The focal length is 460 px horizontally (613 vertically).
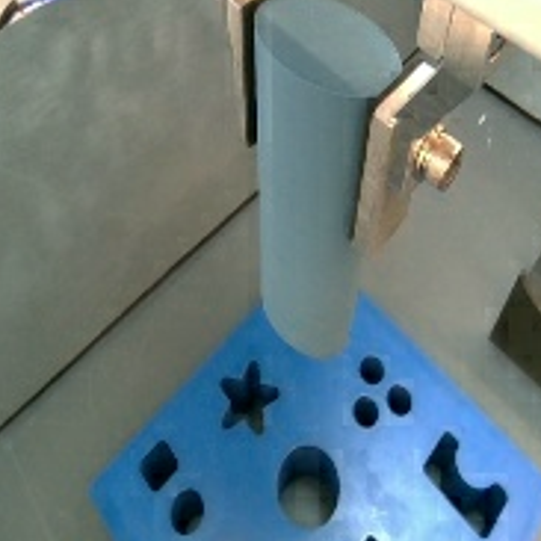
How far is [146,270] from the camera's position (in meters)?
0.455

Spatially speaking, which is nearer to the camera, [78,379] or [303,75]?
[303,75]

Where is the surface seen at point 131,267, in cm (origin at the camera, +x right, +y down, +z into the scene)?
(-13.3, -0.2, 44.8)

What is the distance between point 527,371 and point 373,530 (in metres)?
0.194

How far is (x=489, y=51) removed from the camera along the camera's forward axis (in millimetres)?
100

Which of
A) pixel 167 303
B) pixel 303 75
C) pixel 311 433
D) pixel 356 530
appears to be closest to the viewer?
pixel 303 75

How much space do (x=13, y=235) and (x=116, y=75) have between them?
5.45 inches

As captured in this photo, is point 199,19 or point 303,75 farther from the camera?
point 199,19

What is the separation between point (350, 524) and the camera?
1.005 feet

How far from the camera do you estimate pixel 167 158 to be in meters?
0.457

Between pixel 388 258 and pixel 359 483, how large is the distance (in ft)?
0.655

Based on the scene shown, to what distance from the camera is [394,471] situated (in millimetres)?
320

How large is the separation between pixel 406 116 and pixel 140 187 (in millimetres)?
369

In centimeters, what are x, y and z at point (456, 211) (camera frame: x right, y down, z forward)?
(20.1, -4.8, 49.2)

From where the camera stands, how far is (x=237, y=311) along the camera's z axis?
44.6cm

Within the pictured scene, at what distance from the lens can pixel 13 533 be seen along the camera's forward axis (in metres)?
0.365

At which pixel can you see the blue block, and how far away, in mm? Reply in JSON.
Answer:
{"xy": [329, 474], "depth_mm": 346}

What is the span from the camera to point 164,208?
459 mm
